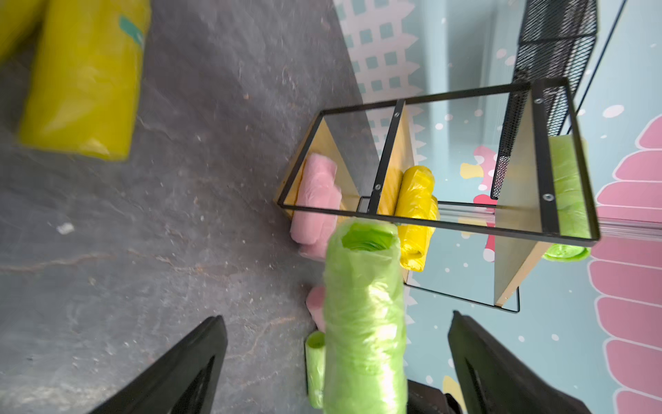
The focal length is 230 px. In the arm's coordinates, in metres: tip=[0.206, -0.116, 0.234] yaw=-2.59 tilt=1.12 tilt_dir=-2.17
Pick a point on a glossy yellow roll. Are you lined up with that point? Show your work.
Glossy yellow roll: at (79, 115)
Spot straight below the gripper: (106, 251)
Gap right in the image: about -0.022 m
Gap up in the image: about 0.097 m
Image right, in the arm's axes = (cos(yaw), sin(yaw)) = (cos(-2.59), sin(-2.59)) = (-0.852, -0.524)
Image up, in the arm's axes = (-sin(yaw), cos(yaw)) = (0.524, -0.852)
Move = gap right * image right + gap up * image up = -0.022 * (-0.852, -0.524) + 0.097 * (0.524, -0.852) = (0.070, -0.071) m
Goal = tip + move = (0.206, -0.116) + (0.070, -0.071) = (0.276, -0.187) m
Distance to move = sqrt(0.070^2 + (-0.071)^2) = 0.100 m
Lined up (within 0.02 m)? 0.100 >= 0.02, so no
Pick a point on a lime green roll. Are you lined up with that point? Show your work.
Lime green roll: at (316, 351)
Spot straight below the gripper: (106, 251)
Gap right in the image: about 0.289 m
Gap up in the image: about -0.266 m
Image right, in the arm's axes = (cos(yaw), sin(yaw)) = (cos(-2.59), sin(-2.59)) = (-0.852, -0.524)
Image up, in the arm's axes = (-sin(yaw), cos(yaw)) = (0.524, -0.852)
Move = gap right * image right + gap up * image up = 0.289 * (-0.852, -0.524) + (-0.266) * (0.524, -0.852) = (-0.386, 0.075) m
Goal = tip + move = (0.206, -0.116) + (-0.386, 0.075) = (-0.180, -0.041) m
Distance to move = sqrt((-0.386)^2 + 0.075^2) = 0.393 m
Lined up (within 0.02 m)? 0.393 >= 0.02, so no
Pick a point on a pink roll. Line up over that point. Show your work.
Pink roll: at (316, 188)
Spot straight below the gripper: (106, 251)
Gap right in the image: about 0.250 m
Gap up in the image: about 0.042 m
Image right, in the arm's axes = (cos(yaw), sin(yaw)) = (cos(-2.59), sin(-2.59)) = (-0.852, -0.524)
Image up, in the arm's axes = (-sin(yaw), cos(yaw)) = (0.524, -0.852)
Move = gap right * image right + gap up * image up = 0.250 * (-0.852, -0.524) + 0.042 * (0.524, -0.852) = (-0.191, -0.167) m
Goal = tip + move = (0.206, -0.116) + (-0.191, -0.167) = (0.015, -0.283) m
Distance to move = sqrt((-0.191)^2 + (-0.167)^2) = 0.254 m
Already lined up (within 0.02 m)? 0.254 >= 0.02, so no
